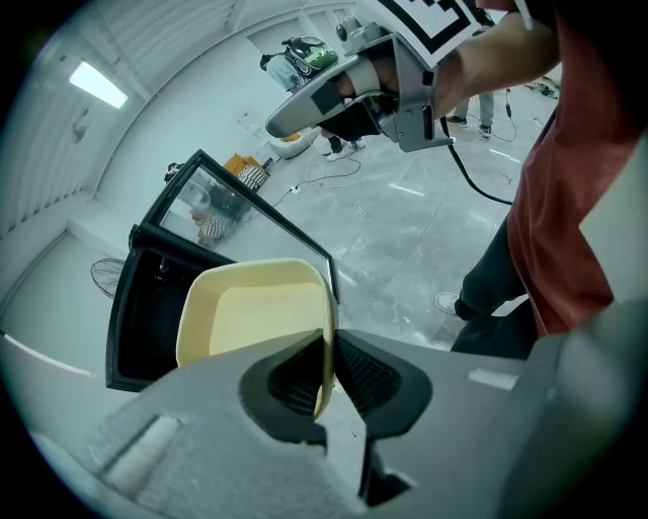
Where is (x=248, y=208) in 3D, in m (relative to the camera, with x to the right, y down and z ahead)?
(-0.344, -0.218, 0.623)

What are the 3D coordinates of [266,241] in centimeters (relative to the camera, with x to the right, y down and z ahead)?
(-27.1, -7.1, 67.6)

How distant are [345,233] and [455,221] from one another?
0.822 m

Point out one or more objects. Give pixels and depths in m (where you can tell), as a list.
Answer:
- fridge (141, 314)
- container (253, 314): 0.143 m

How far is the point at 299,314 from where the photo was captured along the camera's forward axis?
13.5cm

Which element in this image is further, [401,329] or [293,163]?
[293,163]

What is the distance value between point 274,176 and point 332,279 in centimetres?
231.1

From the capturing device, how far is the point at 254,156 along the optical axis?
8.326 feet

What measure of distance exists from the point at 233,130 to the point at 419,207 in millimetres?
3207

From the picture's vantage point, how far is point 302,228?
1541 mm

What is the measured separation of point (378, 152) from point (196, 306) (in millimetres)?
1935

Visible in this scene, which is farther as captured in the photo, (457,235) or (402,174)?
(402,174)

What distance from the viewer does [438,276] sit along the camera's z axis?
2.609ft

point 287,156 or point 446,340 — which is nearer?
point 446,340

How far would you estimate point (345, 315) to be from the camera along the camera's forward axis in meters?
0.992

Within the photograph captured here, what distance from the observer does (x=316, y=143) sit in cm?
187.2

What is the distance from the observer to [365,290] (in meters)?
0.996

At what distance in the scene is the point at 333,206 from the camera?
1.445 meters
